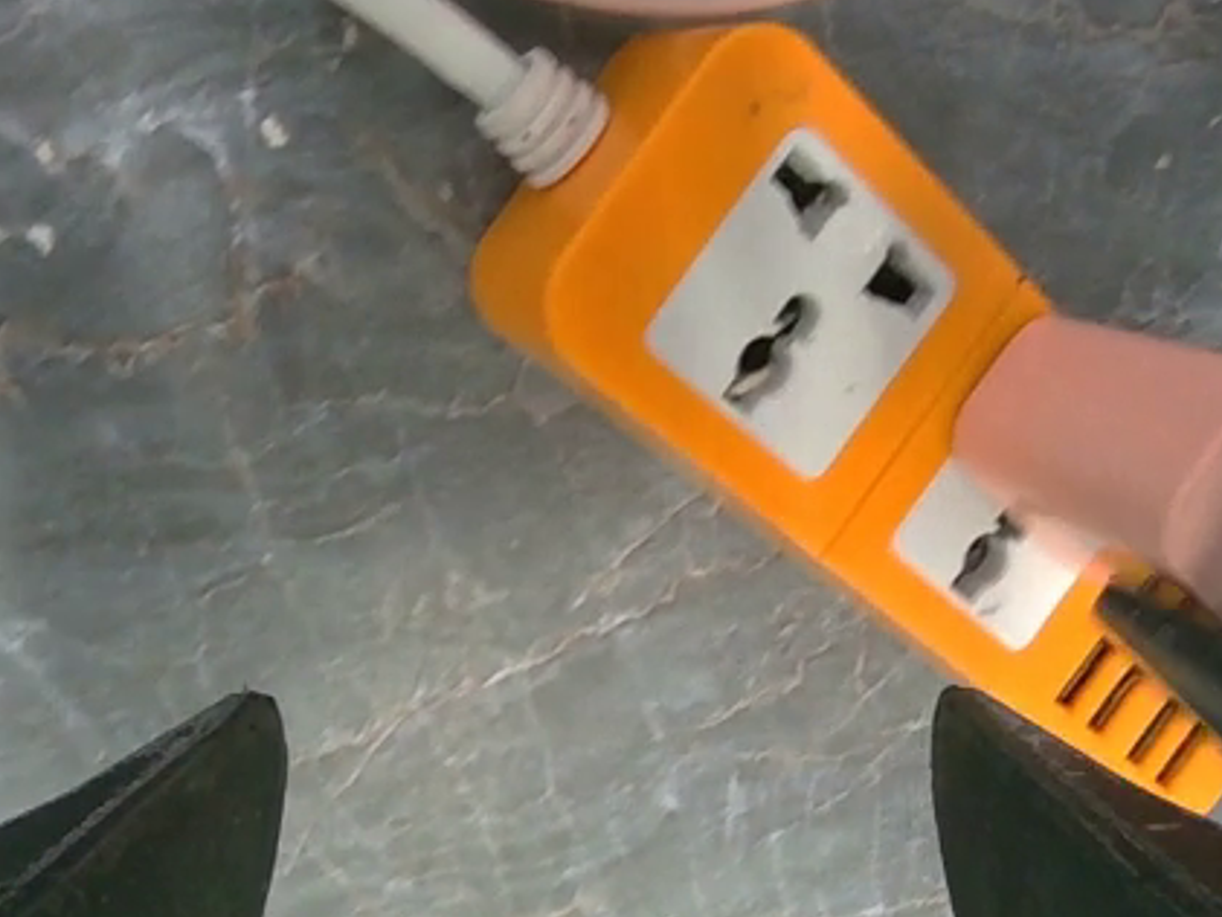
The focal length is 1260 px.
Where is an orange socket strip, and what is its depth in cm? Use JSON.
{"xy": [738, 105], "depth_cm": 14.9}
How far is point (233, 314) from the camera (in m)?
0.17
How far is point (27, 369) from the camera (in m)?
0.16
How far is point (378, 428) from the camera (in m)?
0.18
